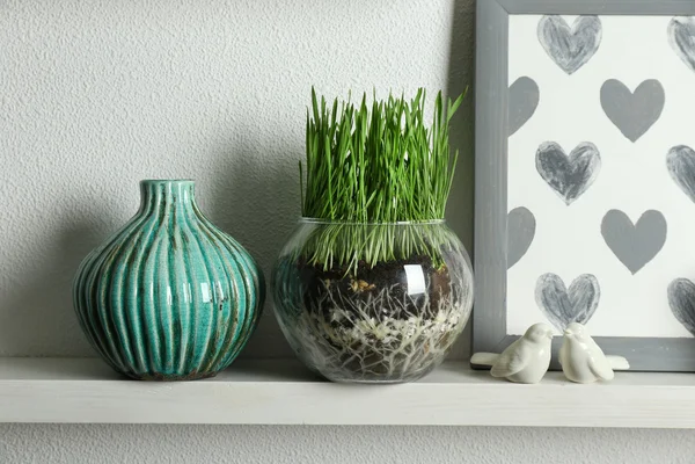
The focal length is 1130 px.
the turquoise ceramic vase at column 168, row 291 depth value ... 874 mm
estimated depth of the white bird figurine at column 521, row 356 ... 906 mm
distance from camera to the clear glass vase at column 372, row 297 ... 859 mm
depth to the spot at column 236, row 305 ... 896 mm
